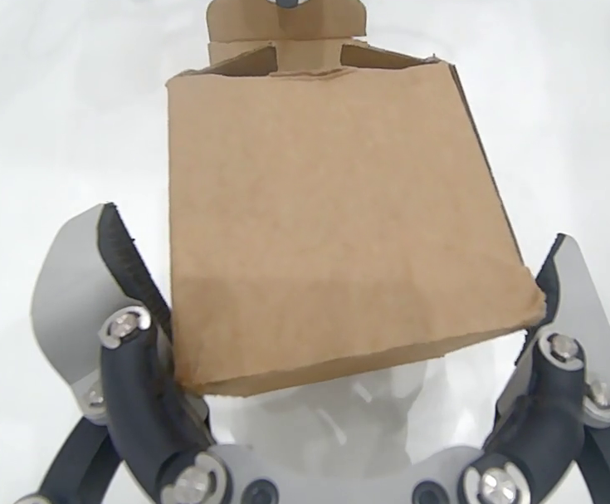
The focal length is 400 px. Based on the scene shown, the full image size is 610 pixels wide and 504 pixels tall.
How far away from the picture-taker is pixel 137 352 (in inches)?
3.17

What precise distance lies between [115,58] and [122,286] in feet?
0.59

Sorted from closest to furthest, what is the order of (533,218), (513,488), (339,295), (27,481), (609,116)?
(513,488) → (339,295) → (27,481) → (533,218) → (609,116)

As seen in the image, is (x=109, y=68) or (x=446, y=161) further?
(x=109, y=68)

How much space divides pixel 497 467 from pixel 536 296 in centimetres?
4.3

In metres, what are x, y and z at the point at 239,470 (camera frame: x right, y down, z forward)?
(-0.010, 0.034, 0.066)

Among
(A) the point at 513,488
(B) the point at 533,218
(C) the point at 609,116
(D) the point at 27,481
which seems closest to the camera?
(A) the point at 513,488

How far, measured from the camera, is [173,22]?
225 mm

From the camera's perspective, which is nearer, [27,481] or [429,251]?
[429,251]

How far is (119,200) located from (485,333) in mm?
165

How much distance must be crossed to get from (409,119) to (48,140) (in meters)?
0.18

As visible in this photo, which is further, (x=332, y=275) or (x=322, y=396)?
(x=322, y=396)

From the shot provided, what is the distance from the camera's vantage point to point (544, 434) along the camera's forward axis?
68 millimetres

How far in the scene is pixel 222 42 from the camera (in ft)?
0.55

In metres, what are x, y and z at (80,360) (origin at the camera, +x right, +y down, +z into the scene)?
(-0.045, 0.022, 0.086)

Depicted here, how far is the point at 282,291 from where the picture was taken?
87 mm

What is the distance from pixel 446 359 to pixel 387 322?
92 mm

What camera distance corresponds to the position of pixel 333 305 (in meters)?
0.09

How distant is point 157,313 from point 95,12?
0.22 meters

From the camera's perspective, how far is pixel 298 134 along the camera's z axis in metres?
0.10

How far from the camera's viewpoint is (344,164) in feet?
0.32

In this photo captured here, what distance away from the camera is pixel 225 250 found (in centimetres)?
9.0

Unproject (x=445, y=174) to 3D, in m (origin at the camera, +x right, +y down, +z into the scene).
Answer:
(0.036, -0.020, 0.098)
